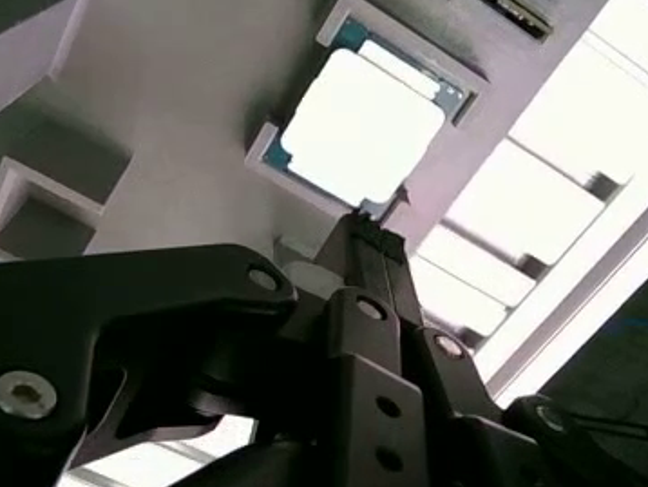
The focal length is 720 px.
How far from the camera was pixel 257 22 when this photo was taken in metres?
0.231

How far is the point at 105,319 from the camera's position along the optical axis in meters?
0.090

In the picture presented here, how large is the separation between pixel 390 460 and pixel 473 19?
179 mm

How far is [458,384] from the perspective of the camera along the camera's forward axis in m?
0.119

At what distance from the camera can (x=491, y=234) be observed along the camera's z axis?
0.278 metres

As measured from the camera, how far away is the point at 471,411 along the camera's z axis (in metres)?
0.112

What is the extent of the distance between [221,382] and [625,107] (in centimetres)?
20.2

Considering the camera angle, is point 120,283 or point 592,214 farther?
point 592,214

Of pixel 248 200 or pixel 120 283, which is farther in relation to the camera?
pixel 248 200

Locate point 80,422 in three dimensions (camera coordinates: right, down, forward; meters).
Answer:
(-0.026, 0.019, 0.073)

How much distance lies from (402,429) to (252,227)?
17.9cm

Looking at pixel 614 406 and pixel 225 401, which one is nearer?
pixel 225 401

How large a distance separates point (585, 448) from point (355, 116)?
14.4cm

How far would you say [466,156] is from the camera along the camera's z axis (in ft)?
0.838

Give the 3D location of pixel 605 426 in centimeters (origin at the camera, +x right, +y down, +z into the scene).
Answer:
(53.5, 34.8, 134.6)

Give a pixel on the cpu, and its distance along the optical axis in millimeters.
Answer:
(366, 125), 234 millimeters

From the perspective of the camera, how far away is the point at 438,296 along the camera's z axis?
0.289 metres

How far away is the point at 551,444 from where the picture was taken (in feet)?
0.357
